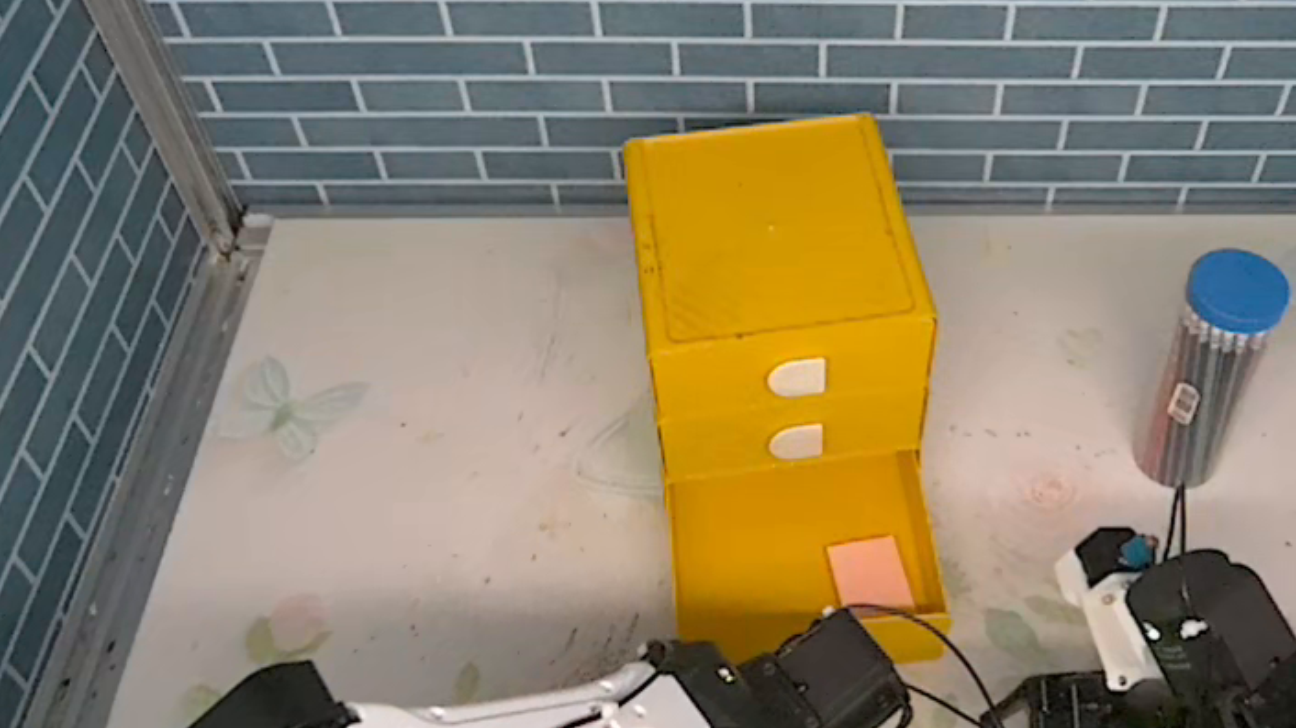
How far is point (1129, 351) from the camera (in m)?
1.141
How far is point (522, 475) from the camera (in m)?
1.058
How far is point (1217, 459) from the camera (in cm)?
103.7
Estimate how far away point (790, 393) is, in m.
0.890
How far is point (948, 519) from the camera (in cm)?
103.3
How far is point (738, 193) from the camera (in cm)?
94.0
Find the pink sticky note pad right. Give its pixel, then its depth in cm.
(872, 569), 98.4 cm
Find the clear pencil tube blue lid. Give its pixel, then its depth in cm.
(1236, 296), 91.9 cm
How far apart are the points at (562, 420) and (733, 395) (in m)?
0.254
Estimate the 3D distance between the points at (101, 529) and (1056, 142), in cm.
86.7
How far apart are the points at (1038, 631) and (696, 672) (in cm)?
39.7
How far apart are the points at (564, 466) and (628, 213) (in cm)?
23.4
